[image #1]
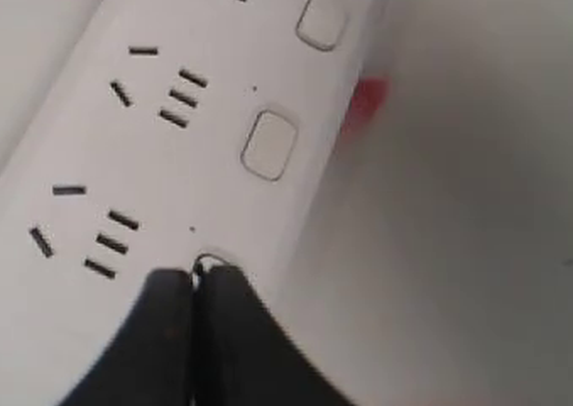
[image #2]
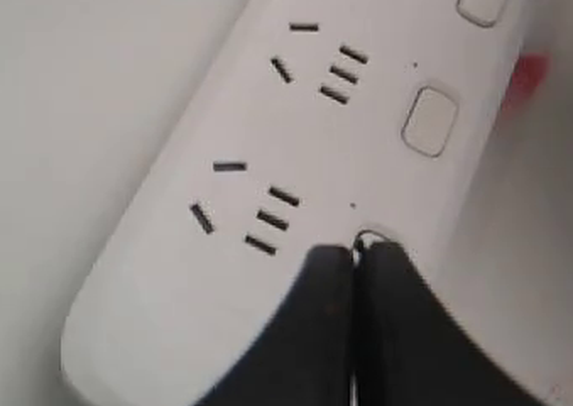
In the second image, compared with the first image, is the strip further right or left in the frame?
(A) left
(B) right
B
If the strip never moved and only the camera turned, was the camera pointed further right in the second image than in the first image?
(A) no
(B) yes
A
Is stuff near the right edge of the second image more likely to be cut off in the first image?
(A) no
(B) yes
A
